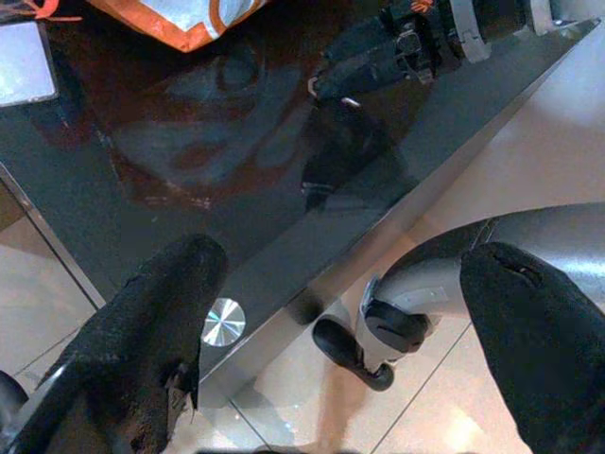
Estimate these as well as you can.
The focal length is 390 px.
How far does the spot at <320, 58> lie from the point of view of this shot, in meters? ~0.313 meters
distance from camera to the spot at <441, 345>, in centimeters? ~76.9 centimeters
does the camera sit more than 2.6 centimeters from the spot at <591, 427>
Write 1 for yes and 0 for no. 1
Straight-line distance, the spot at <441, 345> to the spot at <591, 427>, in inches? ~30.3 inches
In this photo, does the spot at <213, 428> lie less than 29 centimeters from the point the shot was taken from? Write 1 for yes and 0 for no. 0
